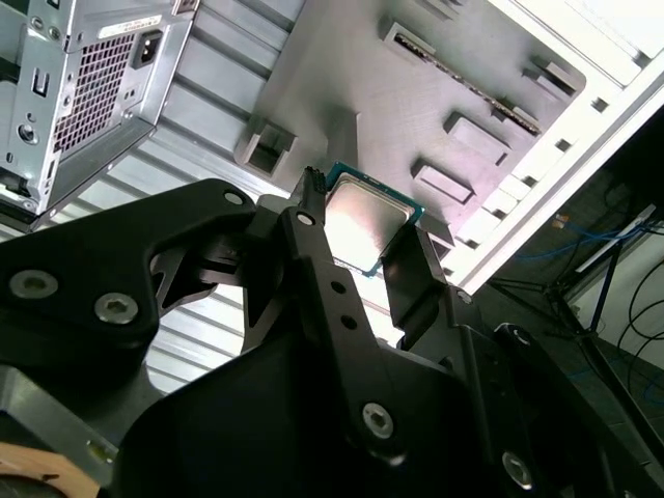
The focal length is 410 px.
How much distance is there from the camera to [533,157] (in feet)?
1.183

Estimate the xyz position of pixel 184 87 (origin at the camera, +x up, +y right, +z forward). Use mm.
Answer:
(130, -121, 337)

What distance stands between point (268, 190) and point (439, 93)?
0.171m

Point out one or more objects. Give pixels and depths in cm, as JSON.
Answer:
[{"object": "cpu", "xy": [372, 222], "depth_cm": 15.4}]

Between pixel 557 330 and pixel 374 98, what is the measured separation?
156.1 centimetres

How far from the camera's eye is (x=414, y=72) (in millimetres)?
319

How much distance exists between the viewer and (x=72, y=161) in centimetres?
25.3

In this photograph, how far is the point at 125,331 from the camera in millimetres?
64

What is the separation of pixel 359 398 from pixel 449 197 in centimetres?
32.1

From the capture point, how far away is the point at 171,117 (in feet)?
1.152

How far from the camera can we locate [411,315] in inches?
5.34

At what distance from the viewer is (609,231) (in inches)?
53.41

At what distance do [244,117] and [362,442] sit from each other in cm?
33.0

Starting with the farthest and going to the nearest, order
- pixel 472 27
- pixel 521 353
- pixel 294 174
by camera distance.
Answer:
pixel 294 174 → pixel 472 27 → pixel 521 353

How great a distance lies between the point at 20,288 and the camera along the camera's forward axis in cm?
6.2

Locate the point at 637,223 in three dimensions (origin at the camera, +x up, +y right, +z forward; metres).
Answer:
(0.057, 0.799, 1.059)

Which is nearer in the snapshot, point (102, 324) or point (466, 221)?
point (102, 324)

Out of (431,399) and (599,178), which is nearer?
(431,399)
